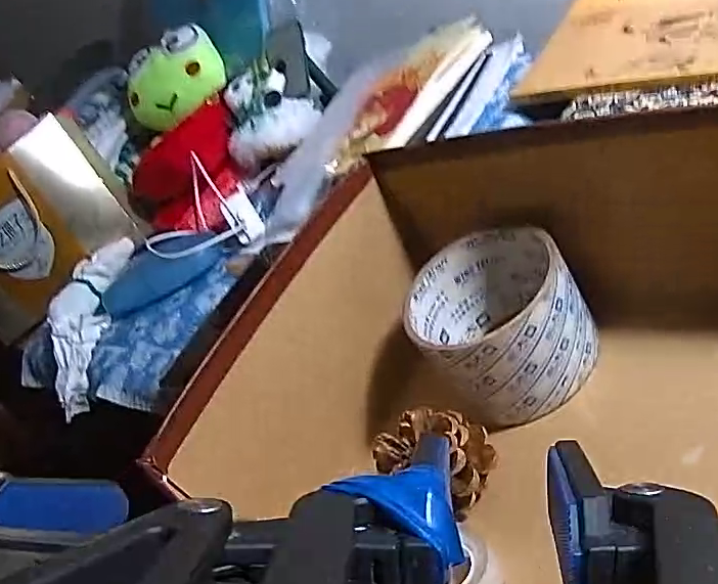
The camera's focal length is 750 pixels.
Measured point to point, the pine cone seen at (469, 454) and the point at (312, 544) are 9.5 inches apart.
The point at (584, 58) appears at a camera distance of 21.8 inches.
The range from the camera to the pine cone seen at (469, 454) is 12.4 inches.
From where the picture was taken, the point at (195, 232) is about 27.7 inches away.
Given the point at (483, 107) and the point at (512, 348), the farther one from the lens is the point at (483, 107).
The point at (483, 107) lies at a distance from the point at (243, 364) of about 14.9 inches.
